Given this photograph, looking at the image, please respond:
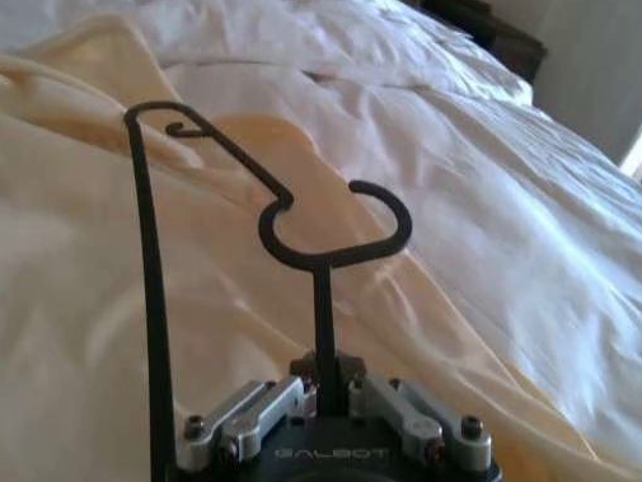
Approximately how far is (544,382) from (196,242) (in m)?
0.301

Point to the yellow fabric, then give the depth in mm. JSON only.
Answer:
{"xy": [26, 252], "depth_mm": 266}

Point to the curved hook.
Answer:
[322,261]

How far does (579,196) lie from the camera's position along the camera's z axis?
0.781m

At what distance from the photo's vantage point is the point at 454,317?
341 mm

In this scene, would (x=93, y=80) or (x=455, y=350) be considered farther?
(x=93, y=80)

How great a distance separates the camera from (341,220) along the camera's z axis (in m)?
0.378

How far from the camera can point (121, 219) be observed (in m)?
0.311

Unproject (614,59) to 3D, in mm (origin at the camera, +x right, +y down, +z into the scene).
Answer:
(1775, -828, 2587)

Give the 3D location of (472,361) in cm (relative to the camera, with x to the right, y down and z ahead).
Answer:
(11.3, 6.8, 31.8)

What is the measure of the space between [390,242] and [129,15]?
416 mm

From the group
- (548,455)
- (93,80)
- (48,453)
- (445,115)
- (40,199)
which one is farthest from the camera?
(445,115)

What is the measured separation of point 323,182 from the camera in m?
0.407

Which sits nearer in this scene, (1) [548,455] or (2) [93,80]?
(1) [548,455]

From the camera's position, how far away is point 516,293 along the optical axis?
1.434ft

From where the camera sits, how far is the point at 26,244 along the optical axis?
0.884 ft

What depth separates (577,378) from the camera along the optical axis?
38.1 cm

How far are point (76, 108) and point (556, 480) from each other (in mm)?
409

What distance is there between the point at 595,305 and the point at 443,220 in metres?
0.184
